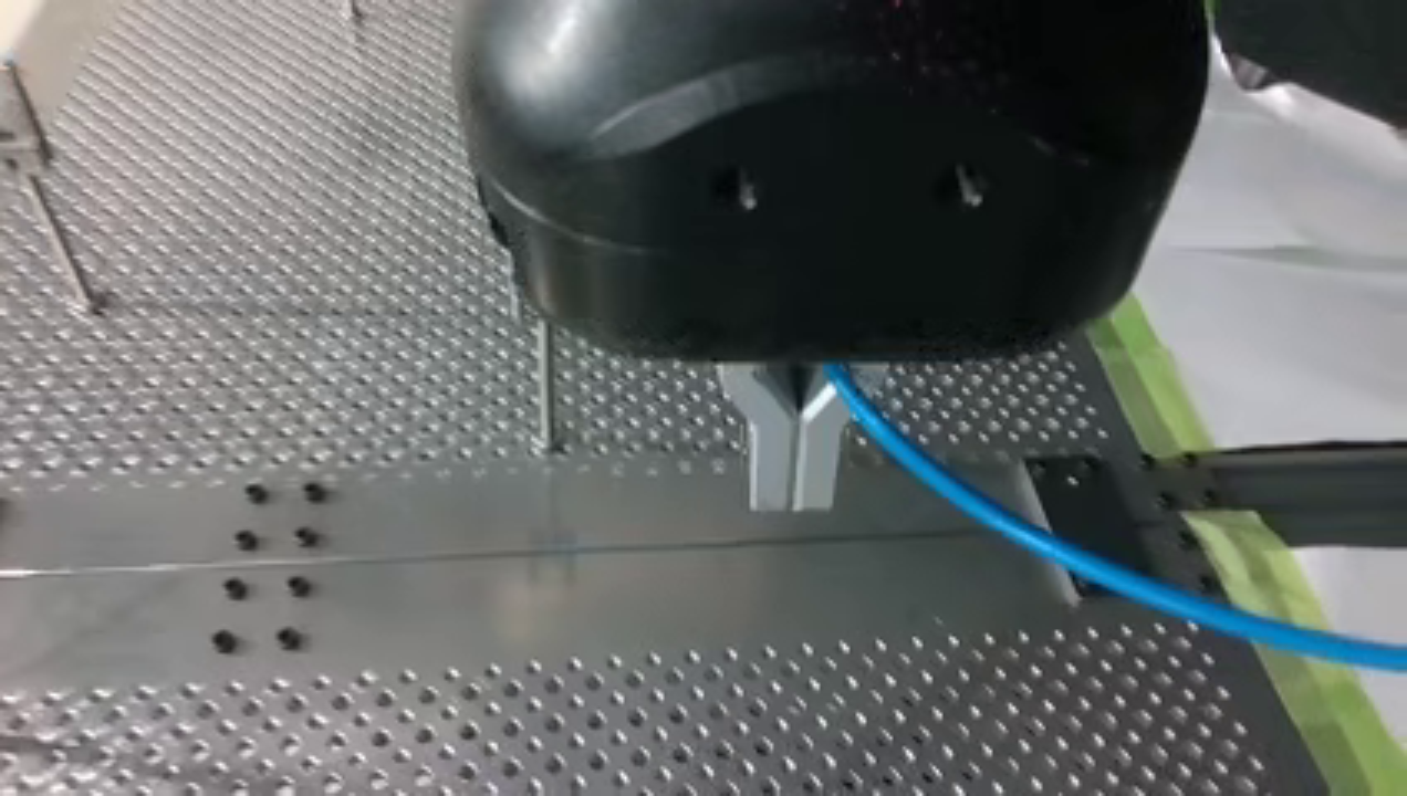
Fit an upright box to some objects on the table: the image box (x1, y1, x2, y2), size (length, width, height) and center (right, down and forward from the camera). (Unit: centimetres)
1. metal rod: [538, 318, 557, 454]; [2.9, 0.8, 7.4]; [-8.9, -0.3, 57.7] cm

